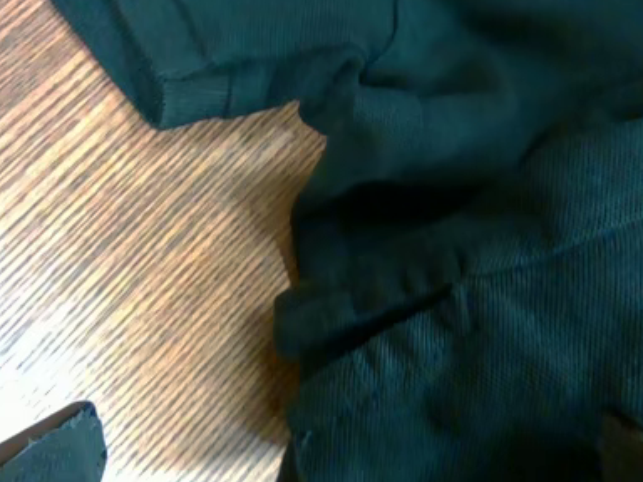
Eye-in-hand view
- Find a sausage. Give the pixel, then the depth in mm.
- Can't see any sausage.
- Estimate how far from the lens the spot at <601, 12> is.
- Approximately 157 millimeters.
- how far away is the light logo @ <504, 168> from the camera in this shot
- Not in this picture.
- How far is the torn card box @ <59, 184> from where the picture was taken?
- No torn card box in this image.
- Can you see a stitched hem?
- Yep.
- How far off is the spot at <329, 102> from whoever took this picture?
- Approximately 149 millimeters.
